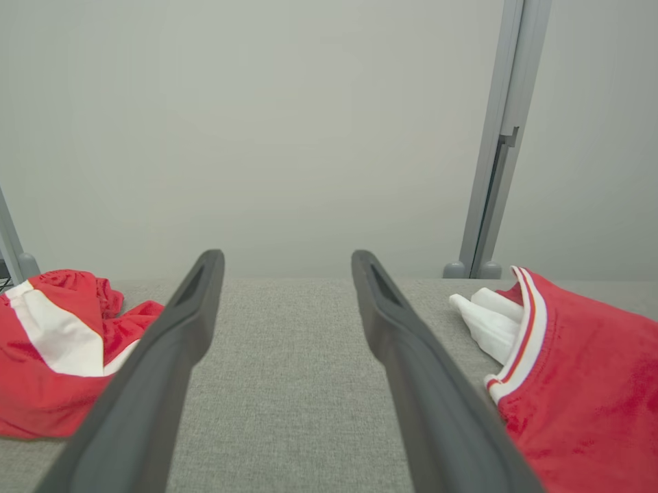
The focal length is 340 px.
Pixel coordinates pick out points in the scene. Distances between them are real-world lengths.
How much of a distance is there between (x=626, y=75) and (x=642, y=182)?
198 mm

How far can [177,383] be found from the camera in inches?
2.58

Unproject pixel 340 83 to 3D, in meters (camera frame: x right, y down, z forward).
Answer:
(0.020, -0.275, 0.562)

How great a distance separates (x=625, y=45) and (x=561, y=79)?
0.105 meters

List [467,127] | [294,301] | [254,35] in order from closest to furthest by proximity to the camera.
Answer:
[294,301], [254,35], [467,127]

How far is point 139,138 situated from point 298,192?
1.055ft

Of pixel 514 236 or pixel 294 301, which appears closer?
pixel 294 301

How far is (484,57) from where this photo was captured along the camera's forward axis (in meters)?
0.547

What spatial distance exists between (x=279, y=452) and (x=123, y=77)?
0.648 m

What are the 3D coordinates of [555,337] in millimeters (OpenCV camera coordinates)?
(164, 66, 257)

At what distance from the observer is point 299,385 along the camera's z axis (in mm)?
251

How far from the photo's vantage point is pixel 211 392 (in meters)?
0.242

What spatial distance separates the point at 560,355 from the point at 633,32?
591 millimetres

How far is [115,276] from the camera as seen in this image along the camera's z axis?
2.413ft

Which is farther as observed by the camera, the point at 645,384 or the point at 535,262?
the point at 535,262

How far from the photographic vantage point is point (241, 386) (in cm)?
24.9

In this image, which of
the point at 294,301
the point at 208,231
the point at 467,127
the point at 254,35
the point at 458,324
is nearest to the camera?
the point at 458,324

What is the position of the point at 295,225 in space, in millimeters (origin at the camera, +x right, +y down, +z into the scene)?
(-68, -41, 675)

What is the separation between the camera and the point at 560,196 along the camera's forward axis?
2.121 ft

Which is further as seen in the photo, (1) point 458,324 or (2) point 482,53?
(2) point 482,53

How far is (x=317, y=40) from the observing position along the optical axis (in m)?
0.534

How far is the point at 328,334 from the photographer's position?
12.10 inches

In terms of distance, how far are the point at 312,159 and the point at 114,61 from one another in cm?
39.2
